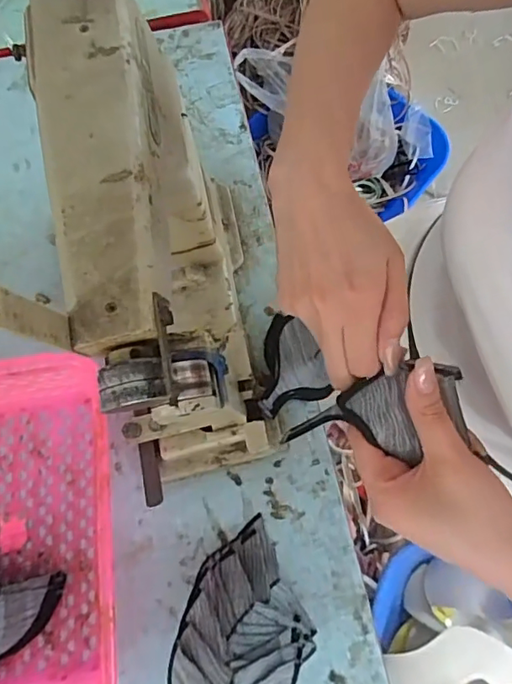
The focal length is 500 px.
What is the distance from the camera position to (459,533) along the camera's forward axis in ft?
0.925

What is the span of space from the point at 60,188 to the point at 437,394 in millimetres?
252

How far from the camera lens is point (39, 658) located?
25.51 inches

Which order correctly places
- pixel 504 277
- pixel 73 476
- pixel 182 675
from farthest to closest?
1. pixel 73 476
2. pixel 182 675
3. pixel 504 277

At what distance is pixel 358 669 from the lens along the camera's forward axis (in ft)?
2.068

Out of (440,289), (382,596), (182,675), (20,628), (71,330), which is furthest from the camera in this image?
(382,596)

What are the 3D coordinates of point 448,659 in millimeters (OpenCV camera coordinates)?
(326, 501, 950)

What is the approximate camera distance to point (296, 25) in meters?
1.263

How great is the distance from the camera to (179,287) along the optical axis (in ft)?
2.138

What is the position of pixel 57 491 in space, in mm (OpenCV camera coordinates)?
(-235, 164, 672)

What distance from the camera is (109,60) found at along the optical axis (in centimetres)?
31.8

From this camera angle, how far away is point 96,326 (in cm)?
28.6

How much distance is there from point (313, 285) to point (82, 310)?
0.424 feet

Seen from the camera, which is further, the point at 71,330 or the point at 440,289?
the point at 440,289

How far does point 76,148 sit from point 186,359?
0.151 metres

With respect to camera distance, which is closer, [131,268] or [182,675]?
[131,268]

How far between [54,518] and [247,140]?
56.7cm

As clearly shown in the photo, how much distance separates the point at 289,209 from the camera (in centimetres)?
29.7

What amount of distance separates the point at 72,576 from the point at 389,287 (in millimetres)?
549

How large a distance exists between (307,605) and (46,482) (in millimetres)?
337

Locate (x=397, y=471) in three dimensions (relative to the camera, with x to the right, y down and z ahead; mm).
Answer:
(79, 65, 294)

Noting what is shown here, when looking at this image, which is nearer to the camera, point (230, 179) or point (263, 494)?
point (263, 494)

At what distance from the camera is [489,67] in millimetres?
1558
